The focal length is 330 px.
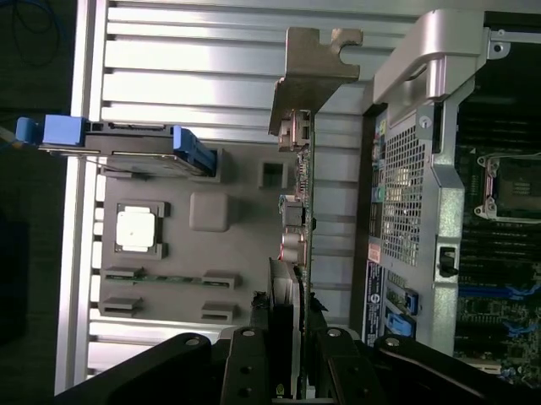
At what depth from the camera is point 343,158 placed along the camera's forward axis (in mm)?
388

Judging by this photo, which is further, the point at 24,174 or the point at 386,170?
the point at 24,174

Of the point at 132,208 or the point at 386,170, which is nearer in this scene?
the point at 386,170

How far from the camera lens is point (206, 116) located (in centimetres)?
39.2

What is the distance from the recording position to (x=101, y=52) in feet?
1.290

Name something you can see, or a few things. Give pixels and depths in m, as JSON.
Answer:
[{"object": "gpu", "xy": [302, 215], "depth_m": 0.145}]

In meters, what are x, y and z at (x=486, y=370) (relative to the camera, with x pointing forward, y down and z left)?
(0.353, 0.177, -0.232)

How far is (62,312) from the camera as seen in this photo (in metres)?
0.392

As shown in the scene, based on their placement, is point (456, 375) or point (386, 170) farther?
point (386, 170)

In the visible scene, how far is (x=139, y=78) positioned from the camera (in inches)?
15.51

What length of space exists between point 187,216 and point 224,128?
112 millimetres

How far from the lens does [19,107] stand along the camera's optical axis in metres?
1.272

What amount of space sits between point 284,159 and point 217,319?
193 mm

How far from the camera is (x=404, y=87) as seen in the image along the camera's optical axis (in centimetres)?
32.5

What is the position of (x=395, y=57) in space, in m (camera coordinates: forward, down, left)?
(0.274, -0.124, -0.104)

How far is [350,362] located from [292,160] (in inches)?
12.05

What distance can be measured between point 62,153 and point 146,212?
0.445 feet

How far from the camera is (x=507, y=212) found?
0.363 m
